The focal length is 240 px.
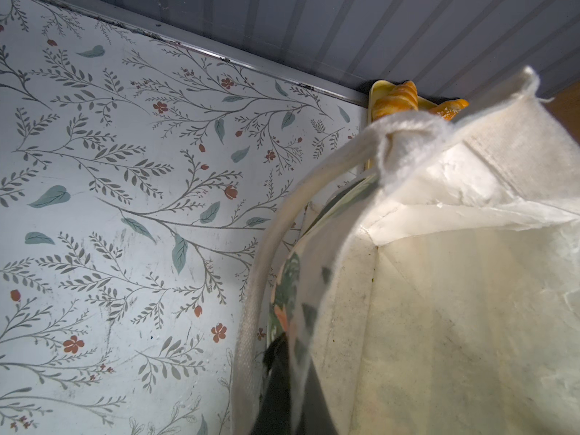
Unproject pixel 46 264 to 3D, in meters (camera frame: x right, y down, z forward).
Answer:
(-0.228, 0.042, 0.230)

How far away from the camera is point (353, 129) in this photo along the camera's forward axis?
39.1cm

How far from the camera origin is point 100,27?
0.967 feet

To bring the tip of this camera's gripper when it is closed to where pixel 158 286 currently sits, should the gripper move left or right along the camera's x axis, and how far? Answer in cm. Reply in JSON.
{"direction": "left", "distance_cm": 13.7}

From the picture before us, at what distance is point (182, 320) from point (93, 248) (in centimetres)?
11.1

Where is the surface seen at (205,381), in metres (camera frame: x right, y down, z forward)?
(-0.086, 0.158, 0.250)

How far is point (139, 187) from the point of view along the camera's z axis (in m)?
0.270

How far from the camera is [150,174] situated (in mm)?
277

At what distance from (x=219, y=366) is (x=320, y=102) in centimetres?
35.9

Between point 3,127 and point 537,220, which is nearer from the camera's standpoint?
point 537,220

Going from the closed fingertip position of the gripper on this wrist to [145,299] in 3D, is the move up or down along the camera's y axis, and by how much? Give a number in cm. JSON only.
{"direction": "down", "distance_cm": 2.7}

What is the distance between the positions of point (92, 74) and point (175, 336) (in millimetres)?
289

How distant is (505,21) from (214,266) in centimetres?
47.6

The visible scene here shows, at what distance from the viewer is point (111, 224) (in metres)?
0.254

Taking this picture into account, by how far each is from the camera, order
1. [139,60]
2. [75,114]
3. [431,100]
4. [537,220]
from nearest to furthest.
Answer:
[537,220], [75,114], [139,60], [431,100]

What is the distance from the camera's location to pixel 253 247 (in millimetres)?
297

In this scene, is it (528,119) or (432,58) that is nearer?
(528,119)

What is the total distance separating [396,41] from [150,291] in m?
0.444

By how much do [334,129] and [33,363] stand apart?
415 millimetres

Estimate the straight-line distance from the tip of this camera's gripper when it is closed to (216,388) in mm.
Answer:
209

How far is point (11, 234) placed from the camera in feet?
0.741

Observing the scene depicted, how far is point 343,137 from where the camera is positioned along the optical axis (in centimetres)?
38.0

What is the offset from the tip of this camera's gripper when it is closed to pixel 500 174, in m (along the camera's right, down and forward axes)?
(0.091, -0.069, 0.011)

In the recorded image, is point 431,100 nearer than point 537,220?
No

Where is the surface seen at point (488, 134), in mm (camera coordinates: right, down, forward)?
(77, -30, 94)

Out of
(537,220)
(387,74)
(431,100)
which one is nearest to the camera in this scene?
(537,220)

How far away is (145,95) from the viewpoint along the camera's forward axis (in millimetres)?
294
